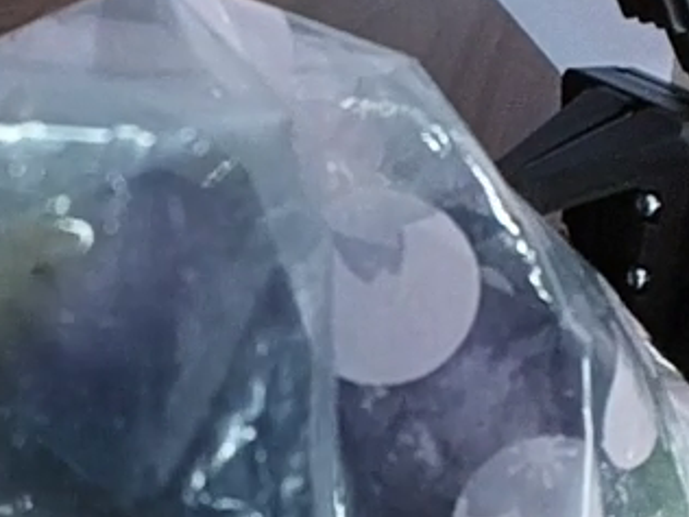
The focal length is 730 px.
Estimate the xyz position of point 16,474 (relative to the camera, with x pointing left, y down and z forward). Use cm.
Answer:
(5.1, 3.3, 10.2)

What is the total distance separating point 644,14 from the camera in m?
0.17

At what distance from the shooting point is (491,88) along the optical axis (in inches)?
14.10

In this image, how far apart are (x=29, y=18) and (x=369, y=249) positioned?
0.12m

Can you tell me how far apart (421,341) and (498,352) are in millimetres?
12

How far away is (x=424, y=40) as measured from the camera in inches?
12.92

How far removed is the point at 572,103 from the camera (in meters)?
0.20

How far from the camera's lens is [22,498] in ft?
0.33

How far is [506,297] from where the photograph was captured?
0.11m

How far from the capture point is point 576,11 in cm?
45.5

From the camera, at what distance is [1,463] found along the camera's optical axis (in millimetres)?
102

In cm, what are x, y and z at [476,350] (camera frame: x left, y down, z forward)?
(-2.0, 1.3, 10.8)

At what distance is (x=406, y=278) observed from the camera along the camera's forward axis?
0.11m

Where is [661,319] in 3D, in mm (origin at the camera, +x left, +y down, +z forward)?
(-89, 14, 193)
